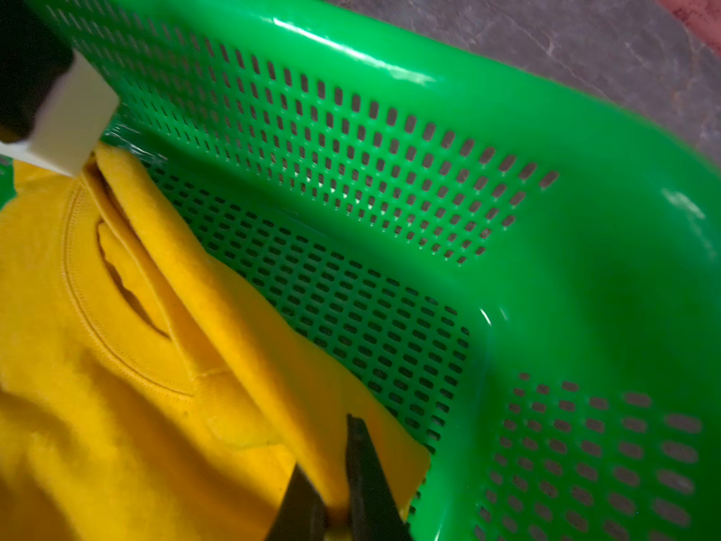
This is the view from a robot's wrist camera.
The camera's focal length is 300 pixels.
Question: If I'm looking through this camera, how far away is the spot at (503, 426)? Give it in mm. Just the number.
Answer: 153

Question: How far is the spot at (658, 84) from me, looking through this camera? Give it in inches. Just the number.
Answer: 9.1

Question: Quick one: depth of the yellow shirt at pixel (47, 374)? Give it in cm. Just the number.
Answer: 14.1

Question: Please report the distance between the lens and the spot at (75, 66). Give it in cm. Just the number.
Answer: 9.2

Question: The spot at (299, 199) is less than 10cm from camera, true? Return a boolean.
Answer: false

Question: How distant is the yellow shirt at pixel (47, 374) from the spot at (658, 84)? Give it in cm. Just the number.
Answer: 41.6

